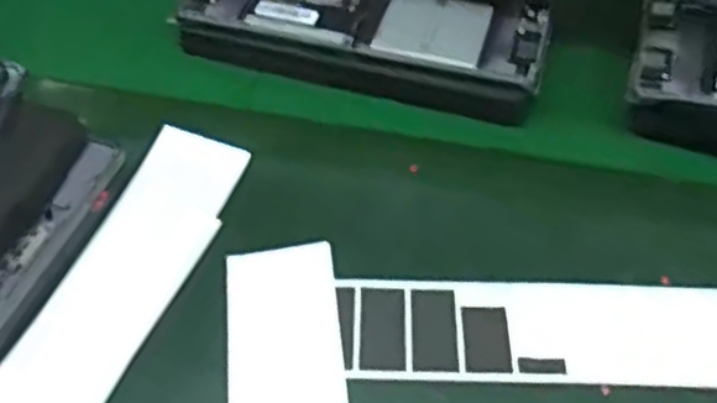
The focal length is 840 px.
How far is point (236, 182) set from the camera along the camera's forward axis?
1.666 feet

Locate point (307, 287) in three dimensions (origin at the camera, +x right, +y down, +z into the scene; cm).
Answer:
(-2.7, 4.5, 45.9)

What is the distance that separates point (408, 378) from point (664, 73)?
26.7cm

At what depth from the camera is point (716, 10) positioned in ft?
1.935

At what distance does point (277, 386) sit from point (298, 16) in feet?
0.900

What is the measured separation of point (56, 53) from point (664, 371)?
42.4cm

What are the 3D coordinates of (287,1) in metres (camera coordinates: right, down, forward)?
(-0.051, -0.144, 0.598)

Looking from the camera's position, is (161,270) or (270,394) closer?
(270,394)

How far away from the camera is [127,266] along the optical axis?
0.467 m

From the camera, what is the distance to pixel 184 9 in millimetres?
580

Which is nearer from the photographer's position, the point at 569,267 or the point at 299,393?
the point at 299,393

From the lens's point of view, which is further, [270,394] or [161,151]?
[161,151]

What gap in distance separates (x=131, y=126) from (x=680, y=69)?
1.158 ft

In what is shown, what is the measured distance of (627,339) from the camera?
44.0 cm

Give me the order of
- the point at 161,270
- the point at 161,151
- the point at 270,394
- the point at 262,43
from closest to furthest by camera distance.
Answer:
1. the point at 270,394
2. the point at 161,270
3. the point at 161,151
4. the point at 262,43

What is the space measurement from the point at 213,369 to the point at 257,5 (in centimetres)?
27.7

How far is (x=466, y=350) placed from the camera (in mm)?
438

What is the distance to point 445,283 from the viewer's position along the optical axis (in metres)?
0.465

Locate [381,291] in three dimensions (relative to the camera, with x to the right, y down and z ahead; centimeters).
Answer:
(1.3, 4.8, 46.1)

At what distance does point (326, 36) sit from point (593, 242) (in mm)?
227

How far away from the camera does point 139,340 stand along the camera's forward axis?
0.442 meters

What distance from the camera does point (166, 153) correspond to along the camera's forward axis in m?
0.516

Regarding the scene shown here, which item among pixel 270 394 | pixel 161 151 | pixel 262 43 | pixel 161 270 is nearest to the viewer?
pixel 270 394
